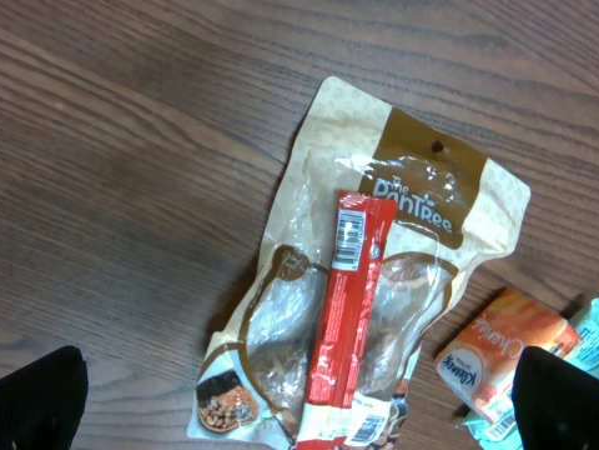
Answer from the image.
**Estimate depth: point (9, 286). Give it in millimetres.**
about 234 millimetres

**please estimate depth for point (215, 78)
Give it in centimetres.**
about 22.7 centimetres

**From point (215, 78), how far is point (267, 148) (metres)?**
about 0.048 metres

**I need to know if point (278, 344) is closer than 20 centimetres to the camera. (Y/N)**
N

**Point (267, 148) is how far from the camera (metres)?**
about 0.239 metres

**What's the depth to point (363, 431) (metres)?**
about 0.254 metres

